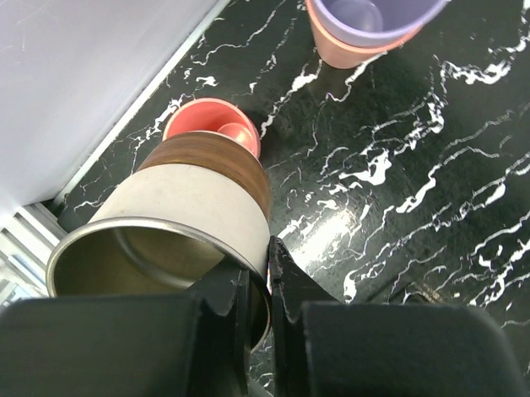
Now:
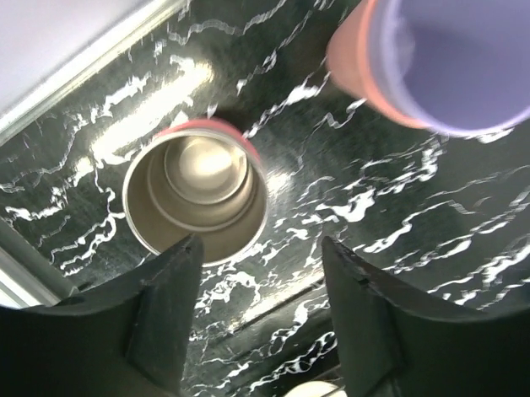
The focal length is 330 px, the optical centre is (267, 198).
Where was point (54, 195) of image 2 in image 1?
hidden
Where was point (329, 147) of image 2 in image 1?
[337, 120]
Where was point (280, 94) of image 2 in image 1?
[285, 86]
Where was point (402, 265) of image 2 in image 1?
[438, 222]
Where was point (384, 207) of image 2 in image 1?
[403, 166]
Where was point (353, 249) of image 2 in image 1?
[384, 212]
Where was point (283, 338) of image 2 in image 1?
hidden
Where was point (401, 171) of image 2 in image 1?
[410, 128]
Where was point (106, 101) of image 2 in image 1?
[156, 122]
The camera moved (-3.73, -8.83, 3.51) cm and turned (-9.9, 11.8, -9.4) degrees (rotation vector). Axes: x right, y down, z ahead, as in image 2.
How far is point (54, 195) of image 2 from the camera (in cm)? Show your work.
Match in image 1: hidden, so can't triangulate
Depth: about 30.6 cm
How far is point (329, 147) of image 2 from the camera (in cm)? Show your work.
Match in image 1: (337, 120)
Lens distortion: small
With the camera's turn undone = (337, 120) rotated by (9.9, -11.8, 9.4) degrees = (287, 67)
Disparity in y = 67 - 147 = -80 px
Pixels from centre = 67 - 198 = -131 px
Depth = (focal length * move down - pixels from centre * move ahead) / disparity = (330 * (-8.83) - (-131) * 3.51) / (-80) = (-2913.9 - (-459.81)) / (-80) = -2454.09 / (-80) = 30.7 cm
